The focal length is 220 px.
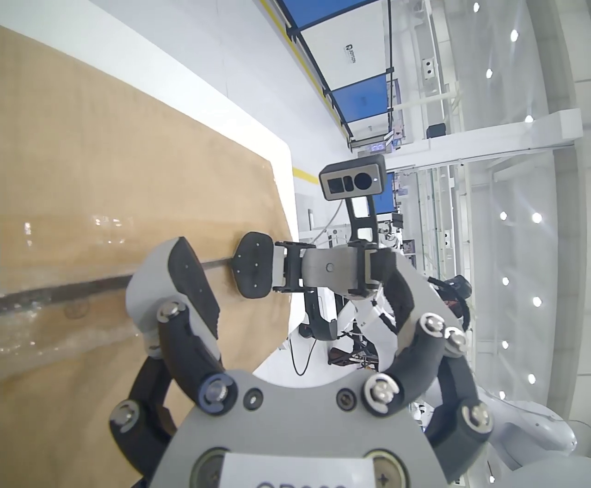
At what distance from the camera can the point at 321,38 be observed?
100.80 inches

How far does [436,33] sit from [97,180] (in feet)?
23.361

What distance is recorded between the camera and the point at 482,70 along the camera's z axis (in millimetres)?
4330

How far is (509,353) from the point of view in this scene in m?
4.856

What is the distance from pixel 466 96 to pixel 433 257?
3.975 meters

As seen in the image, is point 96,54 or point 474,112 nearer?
point 96,54

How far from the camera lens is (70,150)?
10.3cm

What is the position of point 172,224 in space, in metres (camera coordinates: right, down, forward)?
(-0.082, -0.013, 0.147)

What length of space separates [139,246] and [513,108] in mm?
6363

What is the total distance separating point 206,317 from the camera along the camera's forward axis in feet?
0.313

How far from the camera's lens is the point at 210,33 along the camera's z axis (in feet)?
4.345

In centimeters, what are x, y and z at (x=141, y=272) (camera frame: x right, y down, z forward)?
(-6.0, 1.1, 8.6)

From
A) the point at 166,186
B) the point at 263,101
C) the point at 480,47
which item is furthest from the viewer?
the point at 480,47

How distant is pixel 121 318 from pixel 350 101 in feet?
15.287

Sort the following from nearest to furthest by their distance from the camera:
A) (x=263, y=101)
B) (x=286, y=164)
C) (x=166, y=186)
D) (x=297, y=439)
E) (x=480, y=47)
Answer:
(x=297, y=439) → (x=166, y=186) → (x=286, y=164) → (x=263, y=101) → (x=480, y=47)

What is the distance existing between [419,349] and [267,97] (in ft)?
7.670

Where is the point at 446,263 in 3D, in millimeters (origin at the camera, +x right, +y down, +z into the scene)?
(4051, 536, 5760)

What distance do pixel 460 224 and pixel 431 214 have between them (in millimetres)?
744

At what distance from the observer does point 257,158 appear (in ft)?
0.846

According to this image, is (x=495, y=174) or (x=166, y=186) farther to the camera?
(x=495, y=174)

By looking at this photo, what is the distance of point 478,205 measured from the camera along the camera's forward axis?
204.67 inches

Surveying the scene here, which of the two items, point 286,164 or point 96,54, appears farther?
point 286,164

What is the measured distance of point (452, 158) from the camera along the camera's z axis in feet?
15.063
